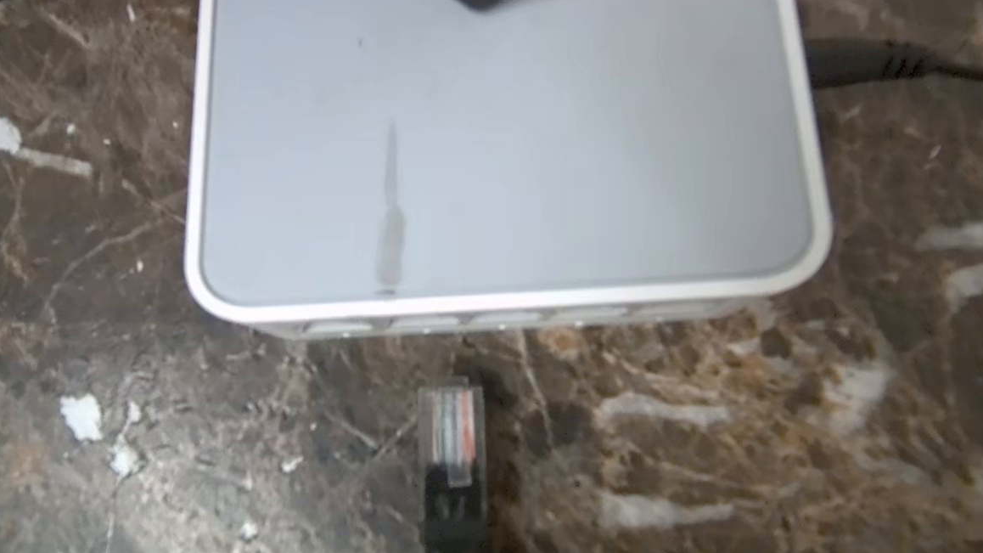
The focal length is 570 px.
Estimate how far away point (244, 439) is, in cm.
11.1
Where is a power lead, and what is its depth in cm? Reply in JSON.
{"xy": [922, 65], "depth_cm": 11.3}
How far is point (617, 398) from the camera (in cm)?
10.7
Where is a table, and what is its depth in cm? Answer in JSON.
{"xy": [790, 538], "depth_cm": 10.0}
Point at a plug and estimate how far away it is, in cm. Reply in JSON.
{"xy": [451, 428], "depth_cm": 9.9}
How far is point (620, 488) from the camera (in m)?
0.104
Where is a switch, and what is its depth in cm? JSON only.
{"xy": [508, 123], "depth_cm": 9.6}
